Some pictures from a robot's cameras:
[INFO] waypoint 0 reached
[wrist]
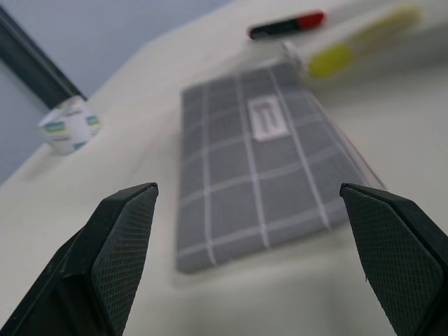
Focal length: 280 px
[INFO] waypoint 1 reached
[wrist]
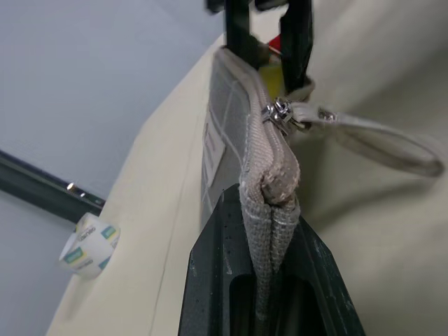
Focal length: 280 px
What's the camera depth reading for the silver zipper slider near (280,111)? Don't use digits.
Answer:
nine centimetres
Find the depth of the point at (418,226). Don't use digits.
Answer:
eleven centimetres
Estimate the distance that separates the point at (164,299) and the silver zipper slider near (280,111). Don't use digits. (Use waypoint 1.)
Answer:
twenty-two centimetres
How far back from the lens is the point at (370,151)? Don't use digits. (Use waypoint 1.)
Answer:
fifteen centimetres
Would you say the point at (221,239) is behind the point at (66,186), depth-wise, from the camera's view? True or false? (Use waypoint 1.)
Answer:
false
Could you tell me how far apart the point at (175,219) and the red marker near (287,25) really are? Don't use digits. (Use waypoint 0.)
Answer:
thirty-two centimetres
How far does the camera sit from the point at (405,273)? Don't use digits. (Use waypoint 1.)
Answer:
ten centimetres
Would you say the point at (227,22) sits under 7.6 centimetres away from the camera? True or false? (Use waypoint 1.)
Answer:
false
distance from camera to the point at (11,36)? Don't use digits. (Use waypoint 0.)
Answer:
seventy-nine centimetres
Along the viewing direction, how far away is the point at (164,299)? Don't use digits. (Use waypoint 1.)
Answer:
twenty-five centimetres
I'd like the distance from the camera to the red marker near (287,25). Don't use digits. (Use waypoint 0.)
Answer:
thirty-nine centimetres
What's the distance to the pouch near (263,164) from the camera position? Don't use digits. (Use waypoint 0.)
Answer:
nineteen centimetres
